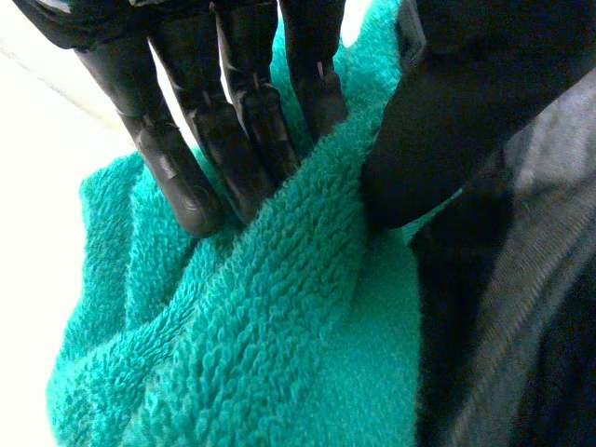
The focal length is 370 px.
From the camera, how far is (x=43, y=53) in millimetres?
451

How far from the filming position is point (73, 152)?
42.5 cm

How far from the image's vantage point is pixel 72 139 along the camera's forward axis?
0.436 metres

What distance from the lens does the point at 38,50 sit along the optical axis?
0.449 m

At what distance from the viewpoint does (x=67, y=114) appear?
1.498 feet

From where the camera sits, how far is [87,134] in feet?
1.513

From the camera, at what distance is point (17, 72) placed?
0.436 metres

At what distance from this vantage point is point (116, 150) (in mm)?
484
